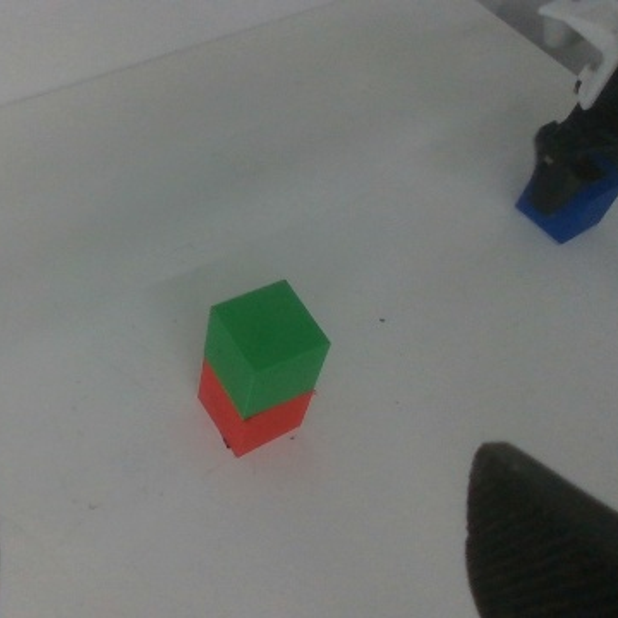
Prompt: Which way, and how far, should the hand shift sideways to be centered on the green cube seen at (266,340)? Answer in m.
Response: right by 0.030 meters

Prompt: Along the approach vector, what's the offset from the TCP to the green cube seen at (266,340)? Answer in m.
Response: approximately 0.284 meters

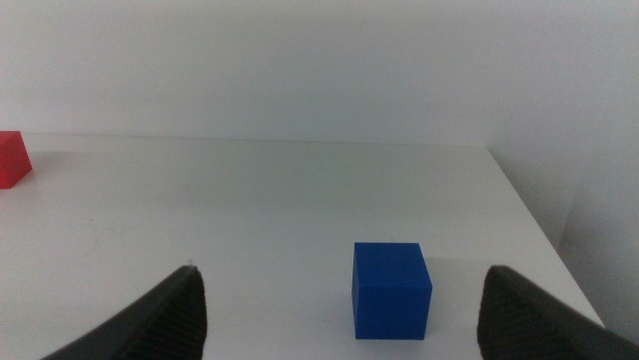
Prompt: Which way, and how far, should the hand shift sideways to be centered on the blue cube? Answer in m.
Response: right by 0.042 meters

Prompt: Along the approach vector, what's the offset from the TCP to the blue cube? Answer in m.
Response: approximately 0.160 meters

